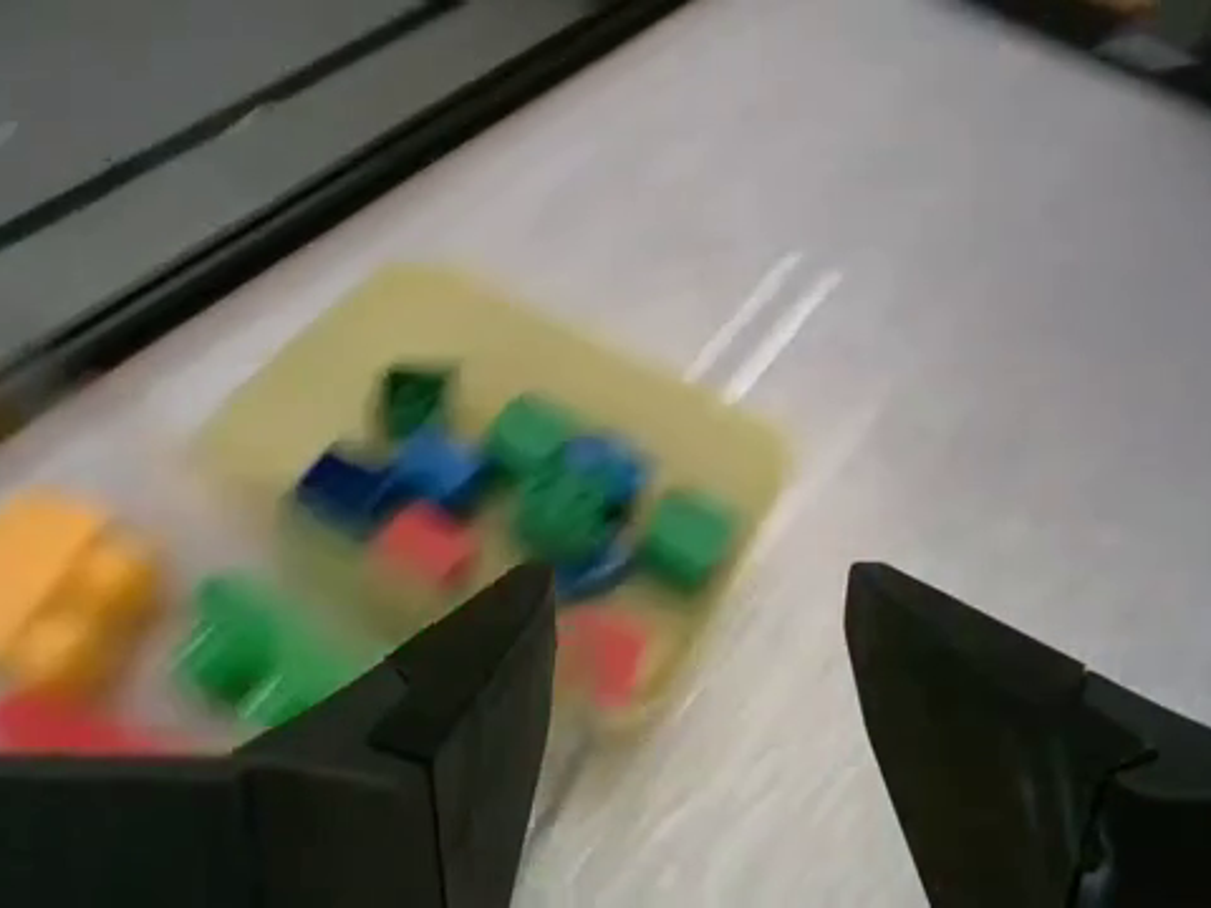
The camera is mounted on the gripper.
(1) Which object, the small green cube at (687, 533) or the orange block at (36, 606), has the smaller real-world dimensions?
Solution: The small green cube.
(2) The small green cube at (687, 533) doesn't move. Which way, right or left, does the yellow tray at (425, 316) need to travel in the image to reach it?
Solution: Right.
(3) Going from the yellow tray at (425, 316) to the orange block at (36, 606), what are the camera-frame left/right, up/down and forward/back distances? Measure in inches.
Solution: Left: 4.2 inches, down: 4.8 inches and back: 4.8 inches.
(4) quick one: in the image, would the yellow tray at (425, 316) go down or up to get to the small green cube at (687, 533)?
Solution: Down.
